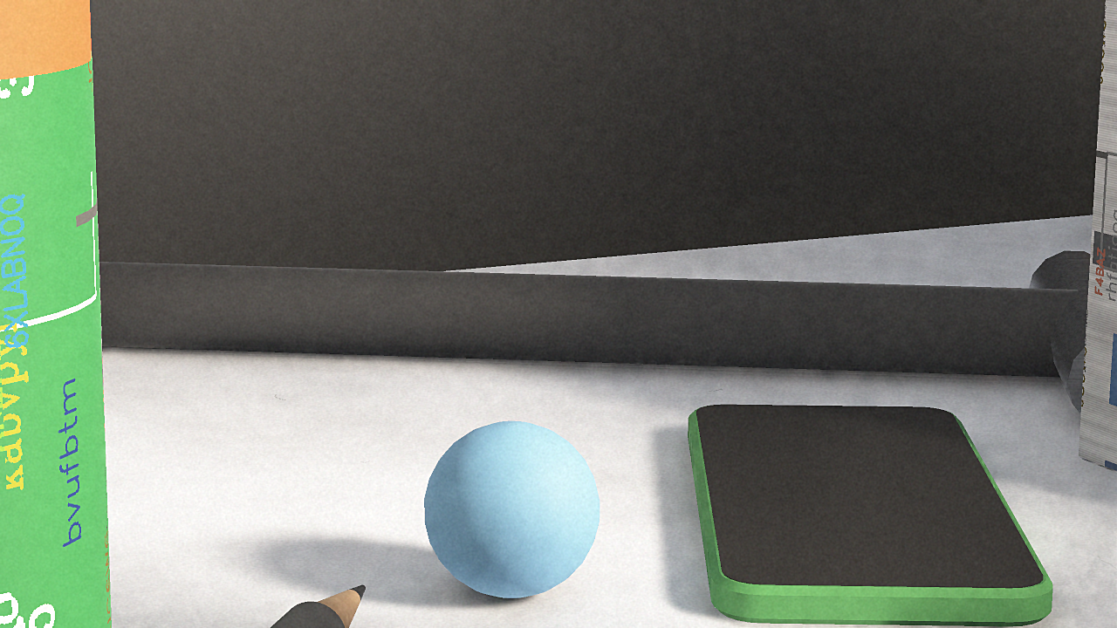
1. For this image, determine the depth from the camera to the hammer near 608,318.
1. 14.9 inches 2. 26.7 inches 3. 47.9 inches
2.
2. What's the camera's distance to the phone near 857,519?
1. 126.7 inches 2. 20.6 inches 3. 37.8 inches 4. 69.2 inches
2.
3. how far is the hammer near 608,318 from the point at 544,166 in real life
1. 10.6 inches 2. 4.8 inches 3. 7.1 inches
1.
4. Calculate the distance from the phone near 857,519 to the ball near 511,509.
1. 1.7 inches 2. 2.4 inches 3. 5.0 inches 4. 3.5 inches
4.
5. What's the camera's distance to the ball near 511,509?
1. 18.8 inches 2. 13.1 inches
1.
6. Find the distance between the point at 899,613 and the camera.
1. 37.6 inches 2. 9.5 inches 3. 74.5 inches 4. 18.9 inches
4.
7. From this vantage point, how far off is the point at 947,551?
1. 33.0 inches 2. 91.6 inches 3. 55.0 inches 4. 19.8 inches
4.
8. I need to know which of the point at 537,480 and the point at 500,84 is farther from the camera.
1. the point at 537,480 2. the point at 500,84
2.
